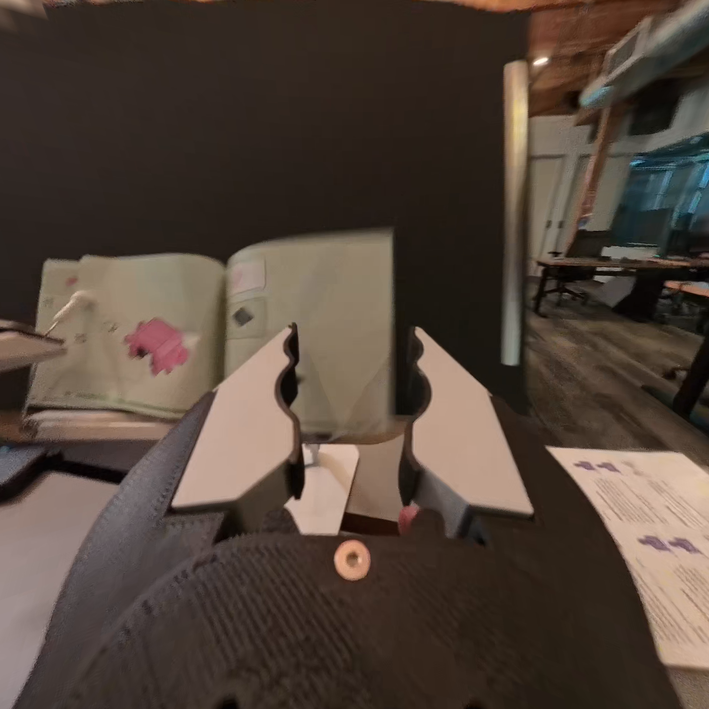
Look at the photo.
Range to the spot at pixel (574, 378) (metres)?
The depth is 2.129 metres.
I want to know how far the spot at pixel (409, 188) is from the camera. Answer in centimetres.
Maybe 20.5 centimetres.
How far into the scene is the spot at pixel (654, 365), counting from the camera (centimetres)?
The spot at pixel (654, 365) sits about 236.4 centimetres away.
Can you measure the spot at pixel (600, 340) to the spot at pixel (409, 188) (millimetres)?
About 3560 millimetres.
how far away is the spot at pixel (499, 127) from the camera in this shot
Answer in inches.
That's 8.0 inches.
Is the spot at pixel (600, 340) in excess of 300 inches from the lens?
No
